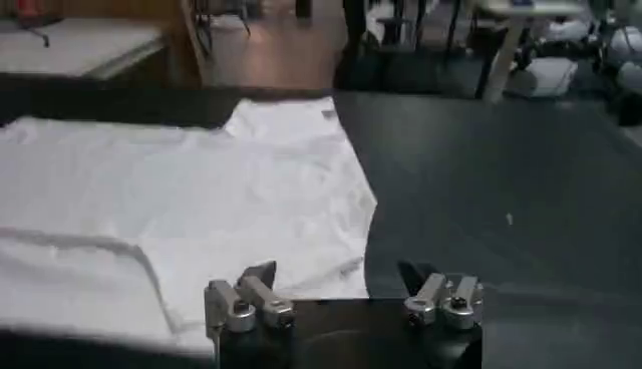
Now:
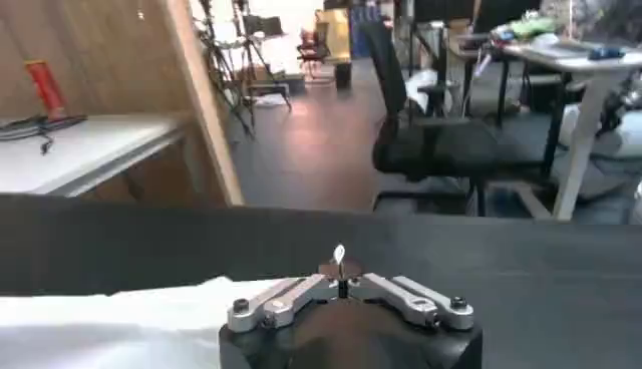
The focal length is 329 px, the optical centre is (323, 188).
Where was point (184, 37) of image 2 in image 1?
out of view
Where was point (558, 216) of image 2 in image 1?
hidden
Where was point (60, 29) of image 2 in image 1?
out of view
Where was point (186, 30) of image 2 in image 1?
out of view
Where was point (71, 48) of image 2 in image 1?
out of view
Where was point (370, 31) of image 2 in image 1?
out of view
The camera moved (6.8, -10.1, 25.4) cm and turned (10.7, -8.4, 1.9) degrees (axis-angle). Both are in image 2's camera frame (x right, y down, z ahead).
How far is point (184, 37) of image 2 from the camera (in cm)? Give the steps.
Match in image 1: out of view, so can't triangulate
Estimated depth ≈ 88.0 cm
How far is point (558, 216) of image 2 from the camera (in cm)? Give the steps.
Match in image 1: hidden, so can't triangulate
Estimated depth ≈ 144.9 cm
